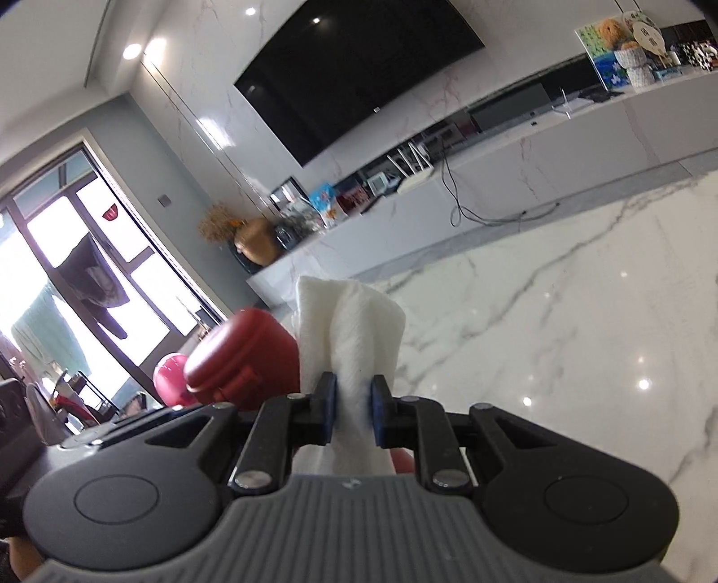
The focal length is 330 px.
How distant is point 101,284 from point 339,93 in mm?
2615

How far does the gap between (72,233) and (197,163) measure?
1.628 m

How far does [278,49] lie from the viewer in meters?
1.387

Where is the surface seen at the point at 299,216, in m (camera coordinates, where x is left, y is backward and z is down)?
(0.379, -2.252, -0.591)

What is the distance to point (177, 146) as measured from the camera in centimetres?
232.8

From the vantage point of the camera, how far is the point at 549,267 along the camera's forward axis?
0.321m

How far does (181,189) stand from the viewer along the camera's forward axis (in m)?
2.493

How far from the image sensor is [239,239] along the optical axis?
2334mm

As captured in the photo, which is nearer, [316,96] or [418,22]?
[418,22]

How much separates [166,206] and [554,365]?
289.5cm

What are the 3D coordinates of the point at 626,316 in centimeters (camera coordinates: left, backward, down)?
(-22.2, -20.7, 1.2)

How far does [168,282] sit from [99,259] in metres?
0.872

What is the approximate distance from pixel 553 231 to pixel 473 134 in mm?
1335

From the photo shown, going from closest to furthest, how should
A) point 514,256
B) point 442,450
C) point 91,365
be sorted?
point 442,450
point 514,256
point 91,365

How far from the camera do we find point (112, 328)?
2469 mm

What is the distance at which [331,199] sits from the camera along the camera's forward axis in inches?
75.88

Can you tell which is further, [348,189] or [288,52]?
[348,189]

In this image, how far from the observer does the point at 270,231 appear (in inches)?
93.07

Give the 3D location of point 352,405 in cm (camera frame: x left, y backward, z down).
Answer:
(0.1, -11.9, 3.8)

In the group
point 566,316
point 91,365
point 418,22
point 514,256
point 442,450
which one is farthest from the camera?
point 91,365

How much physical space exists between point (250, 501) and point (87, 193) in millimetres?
3941

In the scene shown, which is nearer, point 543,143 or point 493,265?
point 493,265

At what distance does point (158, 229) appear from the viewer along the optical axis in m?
2.344
